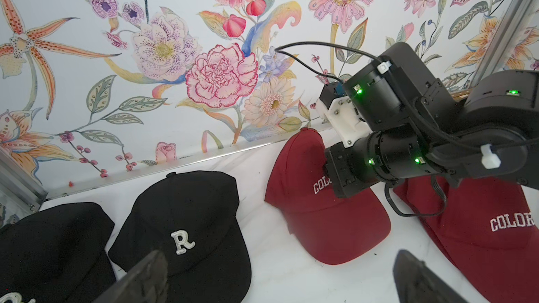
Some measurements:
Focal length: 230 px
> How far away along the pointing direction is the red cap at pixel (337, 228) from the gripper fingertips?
0.197 metres
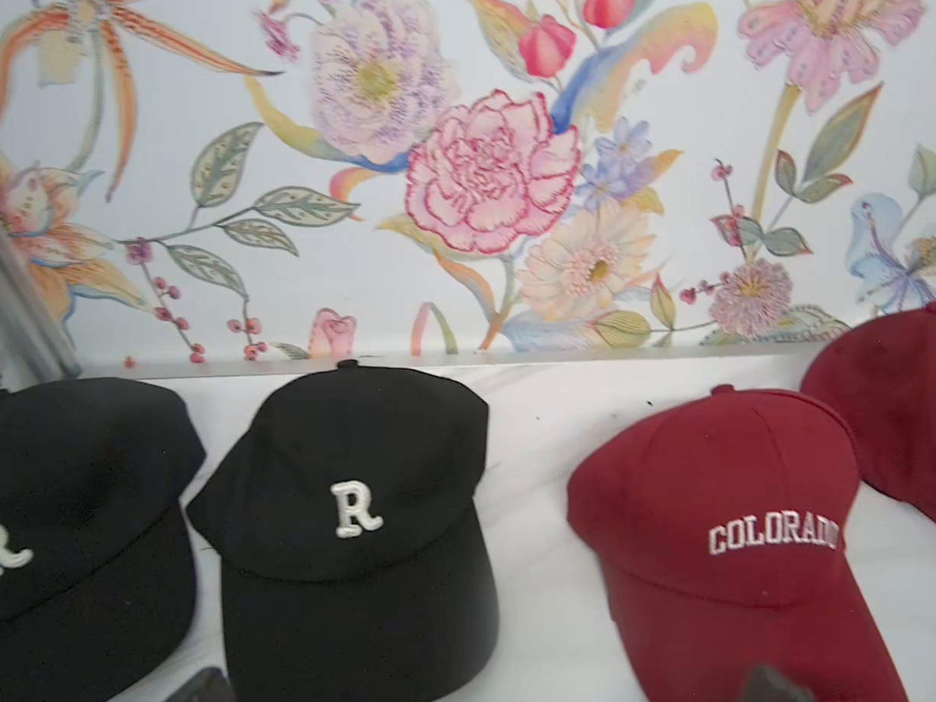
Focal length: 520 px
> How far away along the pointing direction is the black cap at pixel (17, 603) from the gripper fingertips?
0.151 metres
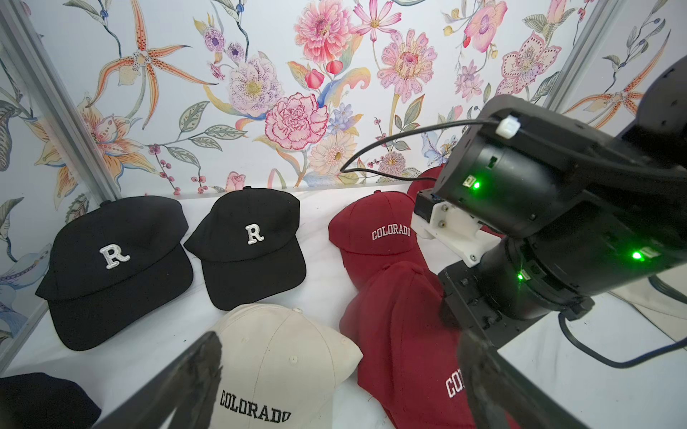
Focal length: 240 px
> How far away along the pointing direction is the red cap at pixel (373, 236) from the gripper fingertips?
0.315 metres
